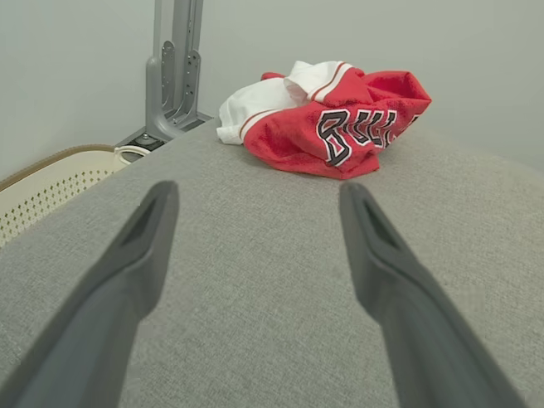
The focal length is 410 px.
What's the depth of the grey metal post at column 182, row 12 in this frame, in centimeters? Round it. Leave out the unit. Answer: 80
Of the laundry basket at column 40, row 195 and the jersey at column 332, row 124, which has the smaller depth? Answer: jersey
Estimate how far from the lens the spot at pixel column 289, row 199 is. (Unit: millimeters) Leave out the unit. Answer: 327
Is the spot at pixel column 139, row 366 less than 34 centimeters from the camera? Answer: yes
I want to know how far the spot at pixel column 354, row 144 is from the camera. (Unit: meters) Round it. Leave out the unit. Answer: 0.35
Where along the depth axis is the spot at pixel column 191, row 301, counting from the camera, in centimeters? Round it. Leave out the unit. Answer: 24
